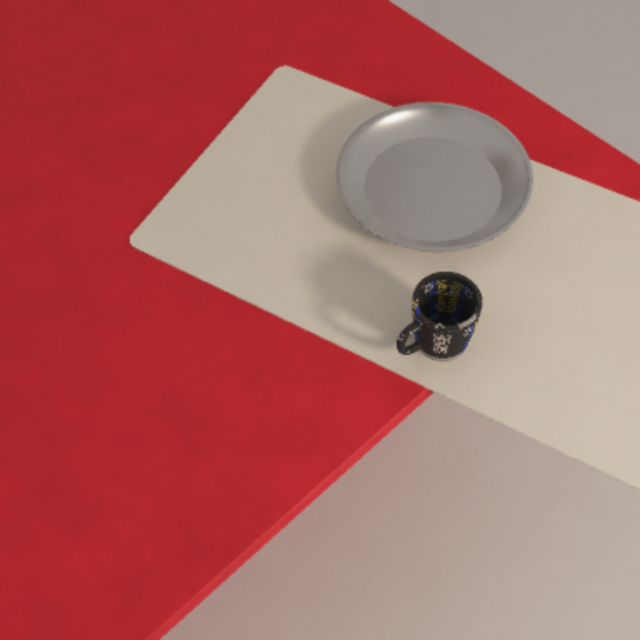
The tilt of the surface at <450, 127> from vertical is 56°.
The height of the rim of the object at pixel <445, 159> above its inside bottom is 1.1 inches.
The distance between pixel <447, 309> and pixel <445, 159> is 9.7 inches.
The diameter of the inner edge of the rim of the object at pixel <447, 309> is 2.6 inches.
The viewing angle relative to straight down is 32°.
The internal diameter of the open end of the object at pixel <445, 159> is 9.4 inches.
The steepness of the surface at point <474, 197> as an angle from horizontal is 0°.
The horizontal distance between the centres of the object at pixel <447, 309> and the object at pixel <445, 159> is 8.9 inches.
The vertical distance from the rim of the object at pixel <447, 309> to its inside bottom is 3.0 inches.
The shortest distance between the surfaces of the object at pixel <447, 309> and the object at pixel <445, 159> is 2.6 inches.
